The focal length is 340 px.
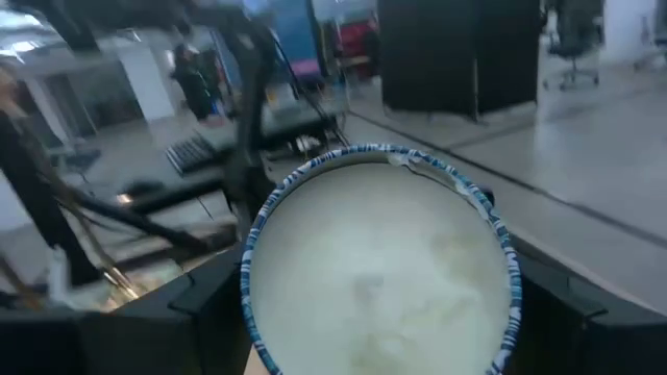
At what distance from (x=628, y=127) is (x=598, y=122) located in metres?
0.28

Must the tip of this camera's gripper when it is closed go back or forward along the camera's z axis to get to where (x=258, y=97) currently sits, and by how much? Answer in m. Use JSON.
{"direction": "forward", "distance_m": 0.561}

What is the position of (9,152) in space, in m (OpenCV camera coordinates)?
(-0.527, -0.059, 0.543)

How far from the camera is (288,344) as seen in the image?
72mm

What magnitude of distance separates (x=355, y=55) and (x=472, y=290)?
241.08 inches

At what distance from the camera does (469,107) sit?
13.225ft

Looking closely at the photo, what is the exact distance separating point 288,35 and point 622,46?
5.66 metres

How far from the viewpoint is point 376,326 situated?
2.87 inches

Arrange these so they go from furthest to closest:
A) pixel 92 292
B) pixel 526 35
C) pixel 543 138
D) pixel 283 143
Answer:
pixel 526 35, pixel 543 138, pixel 283 143, pixel 92 292

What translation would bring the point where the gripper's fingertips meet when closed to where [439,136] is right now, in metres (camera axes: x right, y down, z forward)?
(1.154, -0.599, 3.633)

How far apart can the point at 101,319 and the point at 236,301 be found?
0.04 m

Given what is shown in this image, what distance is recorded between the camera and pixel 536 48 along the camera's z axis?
12.531 feet

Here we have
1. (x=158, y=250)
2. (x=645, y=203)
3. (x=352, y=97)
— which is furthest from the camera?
(x=352, y=97)

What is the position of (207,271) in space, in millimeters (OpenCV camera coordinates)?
(-28, 18, 76)

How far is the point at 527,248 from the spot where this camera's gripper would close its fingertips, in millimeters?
480

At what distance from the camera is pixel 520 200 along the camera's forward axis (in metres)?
2.29

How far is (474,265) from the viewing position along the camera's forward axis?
7.4 cm

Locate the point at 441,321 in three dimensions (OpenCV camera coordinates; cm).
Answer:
(2.3, 2.8, 7.2)

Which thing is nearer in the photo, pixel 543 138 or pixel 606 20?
pixel 543 138

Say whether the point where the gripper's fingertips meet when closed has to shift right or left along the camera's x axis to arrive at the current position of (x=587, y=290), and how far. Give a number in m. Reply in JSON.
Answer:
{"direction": "right", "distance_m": 0.041}

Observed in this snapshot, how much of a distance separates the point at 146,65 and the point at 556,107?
17.420 feet

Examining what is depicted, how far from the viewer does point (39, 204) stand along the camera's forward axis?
58.0 cm

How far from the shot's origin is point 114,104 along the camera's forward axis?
15.574 feet

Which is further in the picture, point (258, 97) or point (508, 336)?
point (258, 97)

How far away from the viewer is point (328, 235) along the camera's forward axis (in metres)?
0.08

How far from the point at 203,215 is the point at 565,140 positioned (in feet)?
10.71

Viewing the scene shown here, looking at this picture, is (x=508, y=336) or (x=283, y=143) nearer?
(x=508, y=336)
